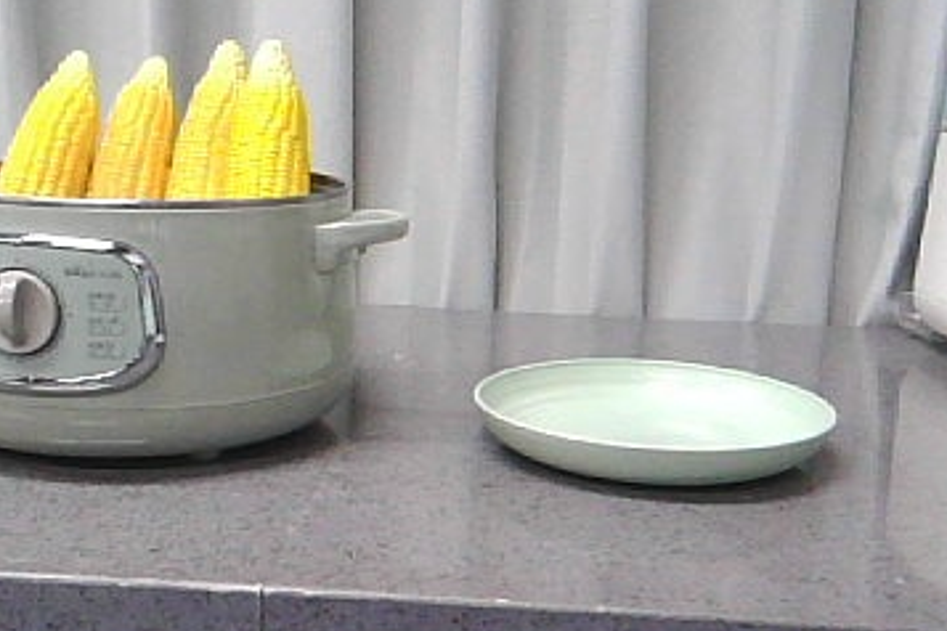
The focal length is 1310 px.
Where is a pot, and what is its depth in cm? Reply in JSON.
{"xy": [70, 324], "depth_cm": 61.6}
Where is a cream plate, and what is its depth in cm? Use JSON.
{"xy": [659, 422], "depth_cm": 76.9}
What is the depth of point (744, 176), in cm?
110.4
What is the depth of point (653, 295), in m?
1.138
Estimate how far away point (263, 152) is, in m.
0.739
